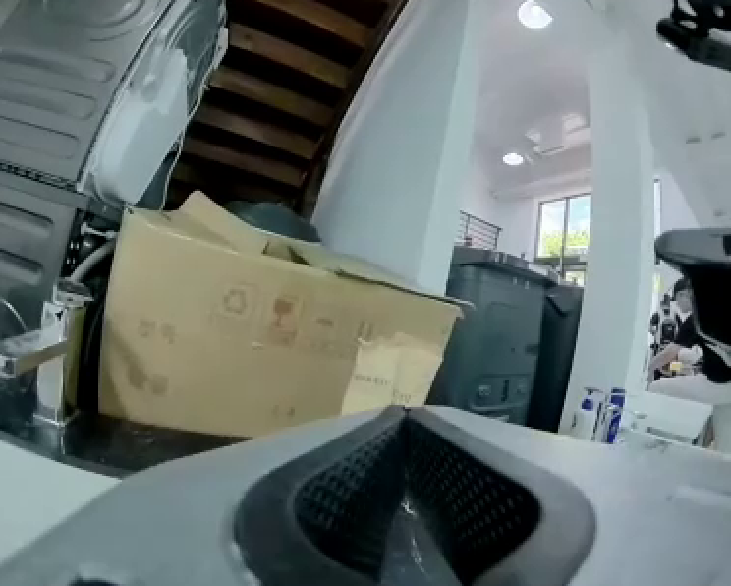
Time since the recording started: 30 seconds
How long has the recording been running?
The recording has been running for 30 seconds.
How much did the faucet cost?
The photo can't show what the faucet cost, so I can't tell.
Work out how far the cardboard box at pixel (270, 339) is from the camera's viewpoint.
40.1 centimetres
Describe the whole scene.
The view is tilted and shows an indoor space with white walls and pillars, with part of the gripper in the foreground. A worn brown carton sits near a metal faucet, with a stack of grey metal panels on the left and dark bins behind it. Further back are ceiling lights, a bright window and a person partly in view on the right.
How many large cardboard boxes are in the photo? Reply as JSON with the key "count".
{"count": 1}
Quick sanity check: pixel (429, 258) more than 38 centimetres out from the camera? Answer yes or no.
yes
